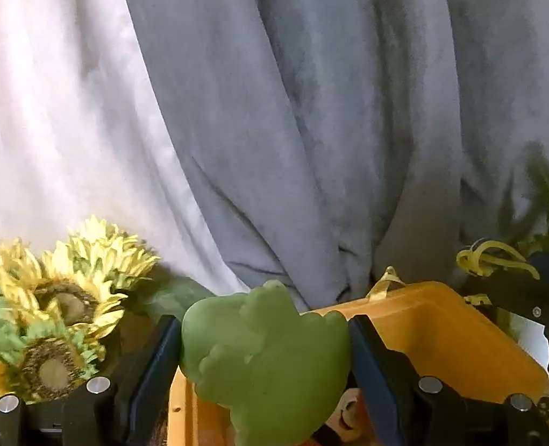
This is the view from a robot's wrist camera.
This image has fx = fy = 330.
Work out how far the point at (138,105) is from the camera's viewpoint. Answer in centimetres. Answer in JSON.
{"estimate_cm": 35.8}
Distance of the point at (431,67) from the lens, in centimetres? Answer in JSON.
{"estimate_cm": 27.5}
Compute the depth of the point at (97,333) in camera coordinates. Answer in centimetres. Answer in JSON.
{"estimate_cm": 20.0}
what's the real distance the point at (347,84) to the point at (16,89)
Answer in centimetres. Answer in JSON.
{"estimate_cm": 37.7}
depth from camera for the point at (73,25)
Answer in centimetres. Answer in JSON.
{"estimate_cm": 25.4}
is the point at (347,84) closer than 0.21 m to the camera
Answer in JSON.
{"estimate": false}
